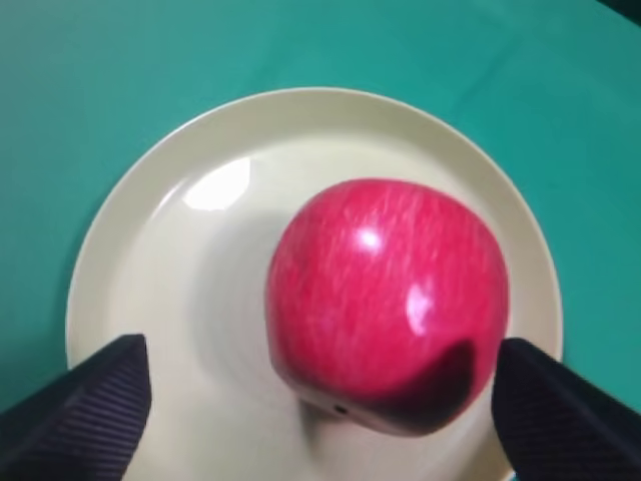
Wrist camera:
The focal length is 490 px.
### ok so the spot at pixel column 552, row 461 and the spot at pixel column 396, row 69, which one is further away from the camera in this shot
That would be the spot at pixel column 396, row 69.

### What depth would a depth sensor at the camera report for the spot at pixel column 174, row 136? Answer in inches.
I'd say 8.3 inches.

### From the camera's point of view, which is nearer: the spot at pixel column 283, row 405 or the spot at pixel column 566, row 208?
The spot at pixel column 283, row 405 sits closer.

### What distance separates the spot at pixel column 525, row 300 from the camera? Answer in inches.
That's 7.8 inches.

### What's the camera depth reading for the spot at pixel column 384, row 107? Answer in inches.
Maybe 8.8 inches.

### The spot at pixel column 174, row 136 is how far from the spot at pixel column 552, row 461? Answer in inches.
Roughly 7.1 inches.

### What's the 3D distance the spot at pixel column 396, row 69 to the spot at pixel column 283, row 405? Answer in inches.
They're about 6.7 inches apart.

